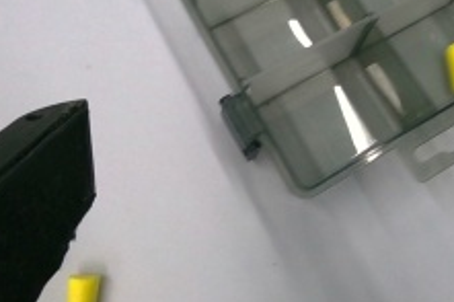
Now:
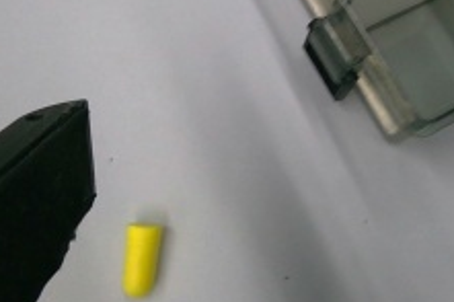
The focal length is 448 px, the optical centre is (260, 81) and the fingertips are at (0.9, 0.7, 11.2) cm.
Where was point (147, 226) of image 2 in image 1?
[86, 276]
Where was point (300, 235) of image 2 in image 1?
[219, 277]
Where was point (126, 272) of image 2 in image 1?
out of view
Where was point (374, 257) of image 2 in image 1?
[282, 295]
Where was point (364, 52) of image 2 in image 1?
[261, 127]
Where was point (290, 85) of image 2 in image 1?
[212, 146]
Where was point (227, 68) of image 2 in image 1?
[157, 133]
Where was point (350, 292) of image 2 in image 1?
out of view
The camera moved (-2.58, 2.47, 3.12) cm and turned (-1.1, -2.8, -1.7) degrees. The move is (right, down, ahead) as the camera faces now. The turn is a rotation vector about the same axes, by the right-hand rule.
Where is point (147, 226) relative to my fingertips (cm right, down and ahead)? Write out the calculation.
Same point in image 1: (86, 276)
Lens distortion: small
Corrected for the turn = (86, 276) rotated by (1.1, 2.8, 1.7) degrees = (107, 258)
Shift in x = 107 - 147 = -40 px
Pixels from centre = 107 - 260 = -153 px
Depth = (focal length * move right - pixels from centre * move ahead) / shift = (448 * (-2.58) - (-153) * 3.12) / (-40) = (-1155.84 - (-477.36)) / (-40) = -678.48 / (-40) = 17.0 cm
Right of the camera = (x - centre x) * depth / focal length = (147 - 260) * 17.0 / 448 = -4.3 cm
Down from the camera = (y - centre y) * depth / focal length = (226 - 81) * 17.0 / 448 = 5.5 cm
From the fingertips = (right, down, depth) - fingertips = (-4.3, 5.5, 17.0) - (0.9, 0.7, 11.2) = (-5.2, 4.8, 5.8) cm
If I closed now, would that point be between the fingertips? no
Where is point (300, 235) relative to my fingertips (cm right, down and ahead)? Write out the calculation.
Same point in image 1: (219, 277)
Lens distortion: small
Corrected for the turn = (219, 277) rotated by (1.1, 2.8, 1.7) degrees = (236, 265)
Shift in x = 236 - 300 = -64 px
Pixels from centre = 236 - 260 = -24 px
Depth = (focal length * move right - pixels from centre * move ahead) / shift = (448 * (-2.58) - (-24) * 3.12) / (-64) = (-1155.84 - (-74.88)) / (-64) = -1080.96 / (-64) = 16.9 cm
Right of the camera = (x - centre x) * depth / focal length = (300 - 260) * 16.9 / 448 = 1.5 cm
Down from the camera = (y - centre y) * depth / focal length = (235 - 81) * 16.9 / 448 = 5.8 cm
From the fingertips = (right, down, depth) - fingertips = (1.5, 5.8, 16.9) - (0.9, 0.7, 11.2) = (0.6, 5.1, 5.7) cm
If I closed now, would that point be between the fingertips? no
